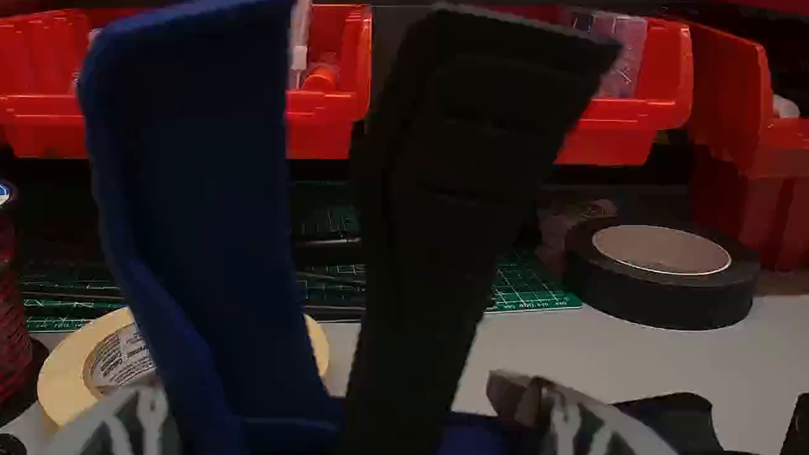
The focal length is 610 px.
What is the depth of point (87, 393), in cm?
21.7
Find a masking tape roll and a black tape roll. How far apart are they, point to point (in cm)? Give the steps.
Masking tape roll: pixel (100, 358), depth ≈ 24.7 cm
Black tape roll: pixel (676, 276), depth ≈ 31.7 cm
Offset across the image ≈ 27.8 cm
Depth offset = 31.7 - 24.7 = 7.0 cm
Straight-line distance = sqrt(offset across the image^2 + depth offset^2) = sqrt(27.8^2 + 7.0^2) = 28.7 cm
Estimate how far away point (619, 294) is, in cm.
32.3
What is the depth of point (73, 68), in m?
0.36
